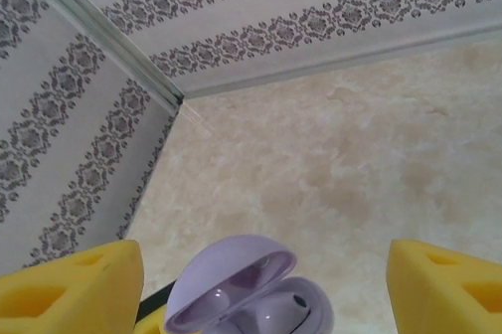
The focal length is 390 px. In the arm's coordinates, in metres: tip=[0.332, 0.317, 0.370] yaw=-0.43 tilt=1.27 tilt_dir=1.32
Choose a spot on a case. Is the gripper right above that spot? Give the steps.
Case: at (272, 316)
Where the gripper would land: (333, 307)
Error right in the image ≈ -0.015 m
Error up in the image ≈ -0.003 m
Image right, in the arm's axes = (cos(yaw), sin(yaw)) = (cos(-0.43), sin(-0.43)) = (0.909, -0.417)
Image up, in the arm's axes = (-sin(yaw), cos(yaw)) = (0.417, 0.909)
Move = error right * image right + error up * image up = -0.015 * (0.909, -0.417) + (-0.003) * (0.417, 0.909) = (-0.015, 0.004) m
New position = tip + move = (0.332, 0.317) + (-0.015, 0.004) = (0.317, 0.321) m
Length of the move = sqrt((-0.015)^2 + 0.004^2) = 0.016 m
Lined up (within 0.02 m)? 0.016 < 0.02, so yes
